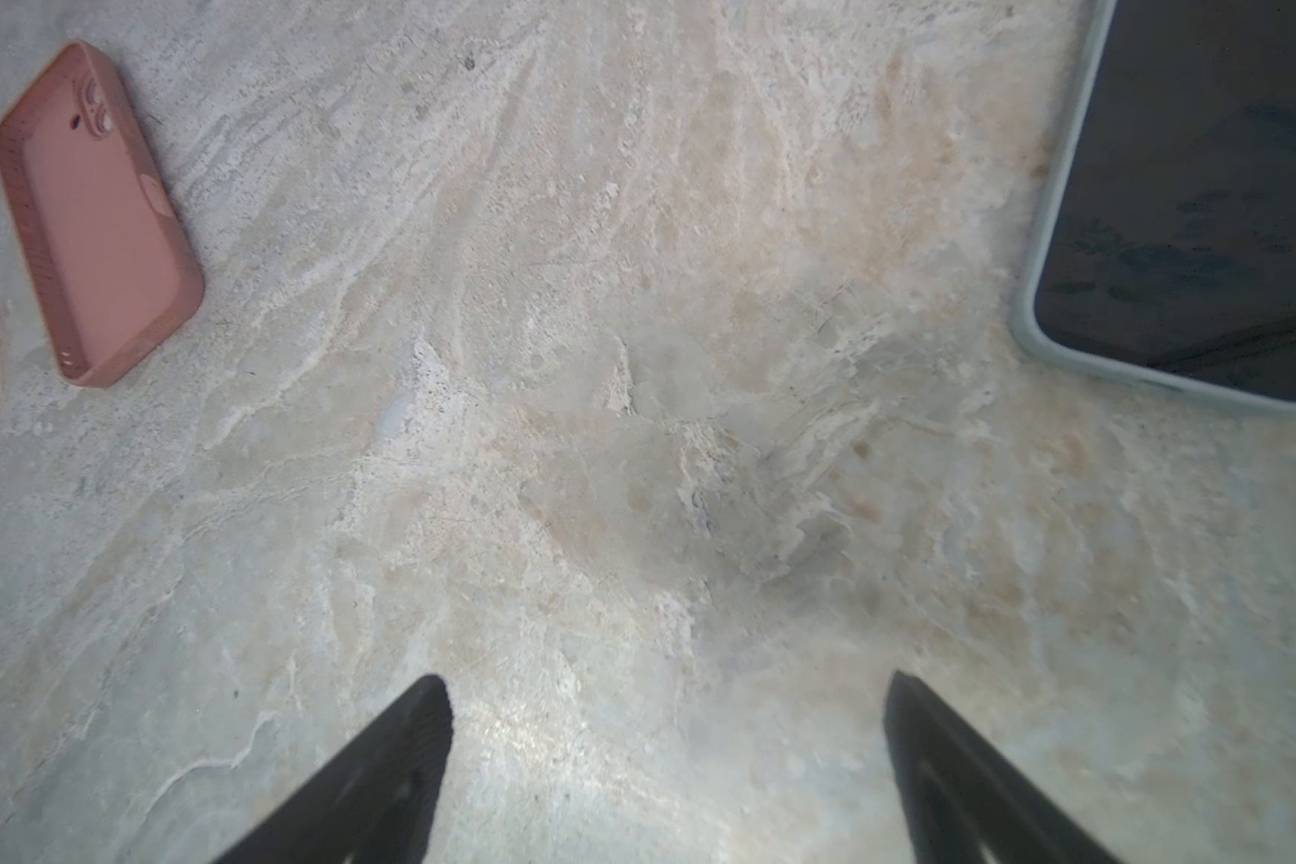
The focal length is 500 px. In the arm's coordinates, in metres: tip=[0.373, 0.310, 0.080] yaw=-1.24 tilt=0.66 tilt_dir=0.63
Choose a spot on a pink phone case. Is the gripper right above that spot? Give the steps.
Pink phone case: pixel (115, 273)
Going straight down, the gripper lands at: (708, 627)
Error right in the image ≈ -0.271 m
Error up in the image ≈ 0.135 m
Image right, in the arm's axes = (cos(yaw), sin(yaw)) = (cos(-1.24), sin(-1.24)) = (0.325, -0.946)
Image up, in the arm's axes = (-sin(yaw), cos(yaw)) = (0.946, 0.325)
Move = error right * image right + error up * image up = -0.271 * (0.325, -0.946) + 0.135 * (0.946, 0.325) = (0.040, 0.300) m
Goal = tip + move = (0.373, 0.310) + (0.040, 0.300) = (0.413, 0.610) m
Length of the move = sqrt(0.040^2 + 0.300^2) = 0.303 m
Lined up (within 0.02 m)? 0.303 >= 0.02, so no
